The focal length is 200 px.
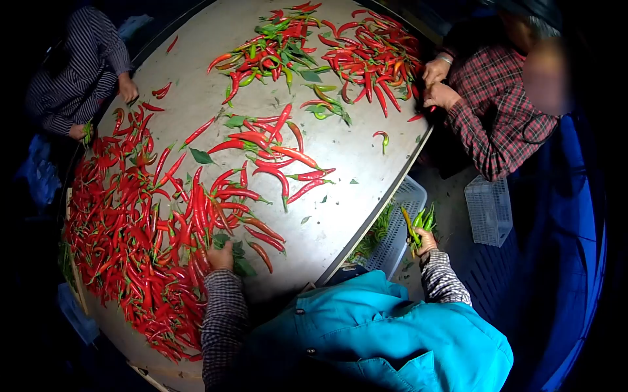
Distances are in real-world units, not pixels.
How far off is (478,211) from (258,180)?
181.4 cm

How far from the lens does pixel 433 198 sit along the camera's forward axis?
1.408 m

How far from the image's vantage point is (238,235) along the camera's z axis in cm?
53.1

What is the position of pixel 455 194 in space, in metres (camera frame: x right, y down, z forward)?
(1.260, -0.041, 1.498)

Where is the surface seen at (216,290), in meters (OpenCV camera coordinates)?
(-0.218, 0.202, 0.369)

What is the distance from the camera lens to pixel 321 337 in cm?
20.3

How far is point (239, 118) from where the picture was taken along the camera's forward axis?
0.518 meters

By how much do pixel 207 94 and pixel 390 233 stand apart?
3.962ft

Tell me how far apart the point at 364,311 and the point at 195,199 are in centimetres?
49.6

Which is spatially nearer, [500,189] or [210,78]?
[210,78]

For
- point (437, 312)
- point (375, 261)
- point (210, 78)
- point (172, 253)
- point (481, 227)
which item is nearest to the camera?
point (437, 312)

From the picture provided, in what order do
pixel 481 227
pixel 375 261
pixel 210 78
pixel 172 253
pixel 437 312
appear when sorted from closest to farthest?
1. pixel 437 312
2. pixel 172 253
3. pixel 210 78
4. pixel 375 261
5. pixel 481 227

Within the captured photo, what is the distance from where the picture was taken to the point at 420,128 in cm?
59.5

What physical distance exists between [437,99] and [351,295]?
0.536 m

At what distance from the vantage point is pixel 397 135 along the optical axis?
1.921ft

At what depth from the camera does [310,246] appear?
0.552 m

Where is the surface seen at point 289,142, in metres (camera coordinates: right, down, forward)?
(-0.075, -0.160, 0.555)

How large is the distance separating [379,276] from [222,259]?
16.71 inches

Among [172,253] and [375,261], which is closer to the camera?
[172,253]

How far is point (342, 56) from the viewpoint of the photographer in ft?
1.821

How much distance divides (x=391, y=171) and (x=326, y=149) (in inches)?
8.25

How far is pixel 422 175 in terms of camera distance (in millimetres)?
1445

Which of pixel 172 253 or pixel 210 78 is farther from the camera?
pixel 210 78
